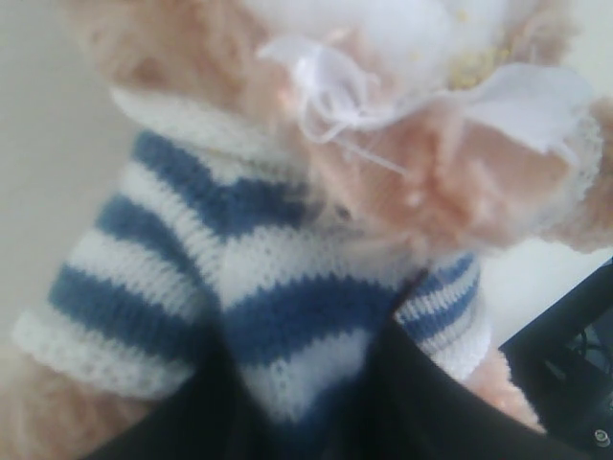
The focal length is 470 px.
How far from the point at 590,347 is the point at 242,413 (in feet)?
1.622

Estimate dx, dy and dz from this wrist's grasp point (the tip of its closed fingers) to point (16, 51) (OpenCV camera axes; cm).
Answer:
(-9.6, -8.3, 3.6)

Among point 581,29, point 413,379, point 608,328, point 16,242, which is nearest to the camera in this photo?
point 413,379

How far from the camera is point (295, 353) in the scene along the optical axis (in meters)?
0.075

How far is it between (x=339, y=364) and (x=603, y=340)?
48.4cm

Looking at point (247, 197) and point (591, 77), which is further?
point (591, 77)

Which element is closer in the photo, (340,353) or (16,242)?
(340,353)

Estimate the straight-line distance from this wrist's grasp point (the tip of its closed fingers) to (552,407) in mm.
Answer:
306

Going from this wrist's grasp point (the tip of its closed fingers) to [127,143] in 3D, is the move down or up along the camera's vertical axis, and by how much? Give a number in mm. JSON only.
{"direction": "up", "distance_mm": 56}

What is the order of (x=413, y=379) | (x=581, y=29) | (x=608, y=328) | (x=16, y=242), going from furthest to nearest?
(x=608, y=328)
(x=581, y=29)
(x=16, y=242)
(x=413, y=379)

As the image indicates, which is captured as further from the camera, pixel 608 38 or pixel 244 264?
pixel 608 38

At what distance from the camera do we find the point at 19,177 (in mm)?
167

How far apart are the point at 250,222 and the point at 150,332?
0.95 inches

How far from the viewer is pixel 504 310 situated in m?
0.301

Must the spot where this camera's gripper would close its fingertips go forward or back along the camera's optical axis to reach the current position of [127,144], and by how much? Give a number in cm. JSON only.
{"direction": "forward", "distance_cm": 5.8}

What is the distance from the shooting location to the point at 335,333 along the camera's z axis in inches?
3.07

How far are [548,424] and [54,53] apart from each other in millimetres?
373

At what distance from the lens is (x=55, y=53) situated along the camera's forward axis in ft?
0.526

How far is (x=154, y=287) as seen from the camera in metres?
0.079

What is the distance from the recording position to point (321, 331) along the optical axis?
0.253ft

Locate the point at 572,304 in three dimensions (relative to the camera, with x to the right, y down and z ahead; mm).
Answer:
(215, 77, 383)

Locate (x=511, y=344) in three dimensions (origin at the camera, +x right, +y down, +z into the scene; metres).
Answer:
(0.149, 0.098, 0.343)

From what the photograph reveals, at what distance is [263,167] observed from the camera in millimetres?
82

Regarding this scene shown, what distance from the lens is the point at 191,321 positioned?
0.260 feet

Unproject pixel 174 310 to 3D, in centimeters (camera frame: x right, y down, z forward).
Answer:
(-2.2, 1.7, 7.9)

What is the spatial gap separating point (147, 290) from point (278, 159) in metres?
0.031
